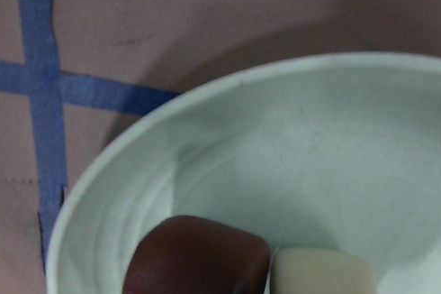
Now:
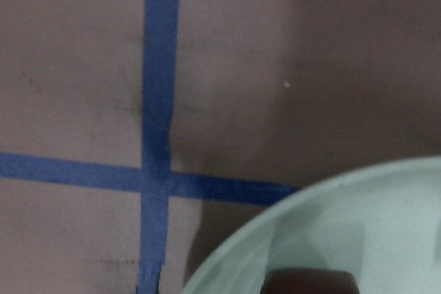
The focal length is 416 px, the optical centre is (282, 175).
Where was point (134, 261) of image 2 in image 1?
[32, 180]
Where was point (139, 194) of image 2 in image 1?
[26, 97]
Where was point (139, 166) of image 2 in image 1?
[21, 61]
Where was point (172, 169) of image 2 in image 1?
[62, 68]
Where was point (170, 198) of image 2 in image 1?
[64, 106]
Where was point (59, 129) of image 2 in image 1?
out of view
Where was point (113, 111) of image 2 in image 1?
out of view
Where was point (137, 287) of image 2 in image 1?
[39, 212]
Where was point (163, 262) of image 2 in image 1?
[65, 185]
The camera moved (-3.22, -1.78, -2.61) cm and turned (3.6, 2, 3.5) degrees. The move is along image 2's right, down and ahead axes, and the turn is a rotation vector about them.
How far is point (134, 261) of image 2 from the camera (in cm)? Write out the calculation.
Match in image 1: (32, 180)
Lens distortion: small
Without the rotation = (32, 180) rotated by (-3.6, -2, -3.5) degrees = (12, 223)
Shift in x = 12 − 134 = -122 px
Pixels from centre = 12 − 282 = -270 px
Depth = (focal length × move right − pixels from centre × move ahead) / shift = (416 × (-3.22) − (-270) × (-2.61)) / (-122) = (-1339.52 − 704.7) / (-122) = -2044.22 / (-122) = 16.8 cm
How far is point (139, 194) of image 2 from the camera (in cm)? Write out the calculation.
Match in image 1: (26, 97)
Lens distortion: small
Without the rotation = (26, 97) rotated by (-3.6, -2, -3.5) degrees = (4, 139)
Shift in x = 4 − 139 = -135 px
Pixels from centre = 4 − 282 = -278 px
Depth = (focal length × move right − pixels from centre × move ahead) / shift = (416 × (-3.22) − (-278) × (-2.61)) / (-135) = (-1339.52 − 725.58) / (-135) = -2065.1 / (-135) = 15.3 cm
